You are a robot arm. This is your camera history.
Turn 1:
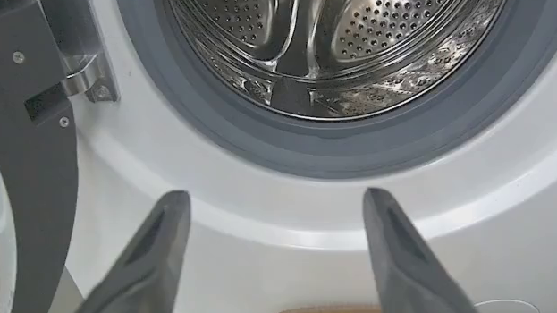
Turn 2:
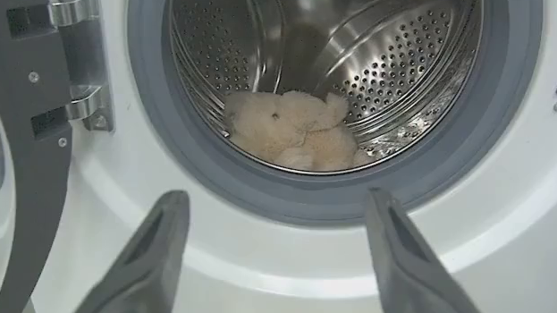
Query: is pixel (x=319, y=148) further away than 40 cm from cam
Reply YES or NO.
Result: YES
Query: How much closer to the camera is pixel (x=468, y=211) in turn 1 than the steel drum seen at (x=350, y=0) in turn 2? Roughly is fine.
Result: 23 cm
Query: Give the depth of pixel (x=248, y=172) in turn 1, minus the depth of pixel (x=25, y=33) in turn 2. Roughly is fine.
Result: 11 cm
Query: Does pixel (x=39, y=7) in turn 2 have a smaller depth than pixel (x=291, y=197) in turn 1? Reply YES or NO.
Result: YES
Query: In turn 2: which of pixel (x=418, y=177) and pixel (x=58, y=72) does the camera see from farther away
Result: pixel (x=418, y=177)
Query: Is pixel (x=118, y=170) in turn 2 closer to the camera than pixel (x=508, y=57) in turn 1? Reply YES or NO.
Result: NO
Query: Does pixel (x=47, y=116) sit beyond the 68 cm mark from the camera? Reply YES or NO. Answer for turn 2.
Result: NO
